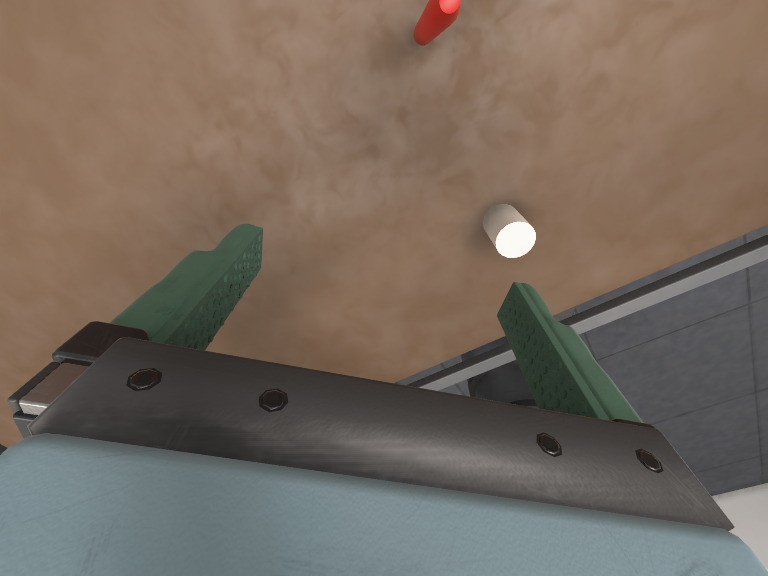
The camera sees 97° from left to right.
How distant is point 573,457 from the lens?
0.062m

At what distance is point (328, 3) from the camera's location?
10.33 inches

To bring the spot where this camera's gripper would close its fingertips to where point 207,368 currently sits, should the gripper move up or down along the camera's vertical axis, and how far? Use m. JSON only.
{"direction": "down", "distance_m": 0.020}

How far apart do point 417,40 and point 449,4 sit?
12.6 centimetres

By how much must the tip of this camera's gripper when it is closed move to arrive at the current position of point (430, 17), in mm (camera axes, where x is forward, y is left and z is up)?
(18, -21, 129)

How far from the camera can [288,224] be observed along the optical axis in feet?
1.176

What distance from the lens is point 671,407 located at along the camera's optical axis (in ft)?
5.538

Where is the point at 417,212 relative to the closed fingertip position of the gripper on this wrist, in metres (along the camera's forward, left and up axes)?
(0.197, -0.033, 0.072)

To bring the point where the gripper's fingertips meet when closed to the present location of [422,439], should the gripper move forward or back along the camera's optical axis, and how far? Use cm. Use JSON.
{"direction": "back", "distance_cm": 9.5}

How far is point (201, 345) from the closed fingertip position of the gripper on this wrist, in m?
0.080

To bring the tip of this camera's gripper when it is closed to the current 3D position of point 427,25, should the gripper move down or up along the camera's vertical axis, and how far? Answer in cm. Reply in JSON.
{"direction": "up", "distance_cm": 14.0}

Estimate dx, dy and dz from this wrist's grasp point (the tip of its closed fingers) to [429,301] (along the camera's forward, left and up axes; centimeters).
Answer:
(25.5, -5.3, -2.2)

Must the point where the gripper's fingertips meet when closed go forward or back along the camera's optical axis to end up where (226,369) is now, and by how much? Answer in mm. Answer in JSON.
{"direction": "back", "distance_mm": 92}

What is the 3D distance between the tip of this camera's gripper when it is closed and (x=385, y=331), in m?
0.287

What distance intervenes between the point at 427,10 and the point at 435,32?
2.3 cm

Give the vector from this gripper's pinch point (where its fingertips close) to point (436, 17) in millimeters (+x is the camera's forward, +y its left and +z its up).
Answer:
(12, -24, 125)

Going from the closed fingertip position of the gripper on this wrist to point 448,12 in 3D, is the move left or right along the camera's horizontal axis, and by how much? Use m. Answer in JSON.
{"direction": "right", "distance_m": 0.027}

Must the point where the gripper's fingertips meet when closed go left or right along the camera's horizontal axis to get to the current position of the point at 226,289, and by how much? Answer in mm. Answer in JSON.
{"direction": "left", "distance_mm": 53}

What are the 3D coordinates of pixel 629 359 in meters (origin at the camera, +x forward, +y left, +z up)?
(1.523, -1.100, -0.320)
